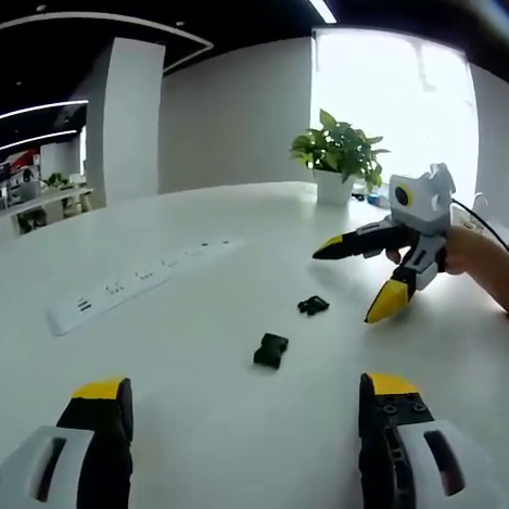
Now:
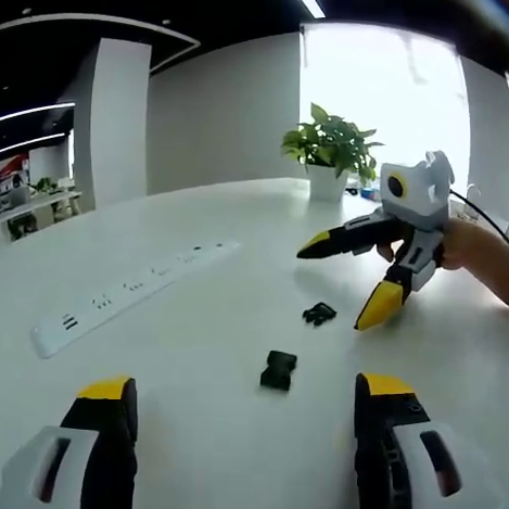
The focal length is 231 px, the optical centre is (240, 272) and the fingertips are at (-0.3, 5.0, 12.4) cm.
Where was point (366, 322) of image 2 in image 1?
[375, 316]
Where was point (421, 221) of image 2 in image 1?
[425, 227]
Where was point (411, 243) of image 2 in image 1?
[416, 247]
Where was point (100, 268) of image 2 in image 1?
[112, 259]
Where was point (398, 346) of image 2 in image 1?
[402, 344]
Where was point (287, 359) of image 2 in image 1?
[281, 342]
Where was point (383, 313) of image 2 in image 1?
[390, 308]
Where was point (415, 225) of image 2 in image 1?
[420, 231]
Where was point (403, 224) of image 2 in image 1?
[410, 230]
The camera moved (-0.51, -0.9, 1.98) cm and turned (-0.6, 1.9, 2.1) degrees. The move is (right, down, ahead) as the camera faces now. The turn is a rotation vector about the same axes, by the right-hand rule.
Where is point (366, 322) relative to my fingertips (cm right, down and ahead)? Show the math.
Same point in image 1: (375, 316)
Lens distortion: too large to triangulate
Depth: about 15.5 cm
Right of the camera: about 9.7 cm
Down from the camera: about 3.9 cm
Offset = (right, down, depth) - fingertips = (9.7, 3.9, 15.5) - (-0.3, 5.0, 12.4) = (10.0, -1.1, 3.1) cm
If I closed now, would that point be between the fingertips? no
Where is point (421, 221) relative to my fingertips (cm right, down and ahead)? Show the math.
Same point in image 1: (425, 227)
Lens distortion: too large to triangulate
Depth: about 17.3 cm
Right of the camera: about 18.1 cm
Down from the camera: about -5.0 cm
Offset = (right, down, depth) - fingertips = (18.1, -5.0, 17.3) - (-0.3, 5.0, 12.4) = (18.4, -10.0, 4.9) cm
If I closed now, would that point be between the fingertips? no
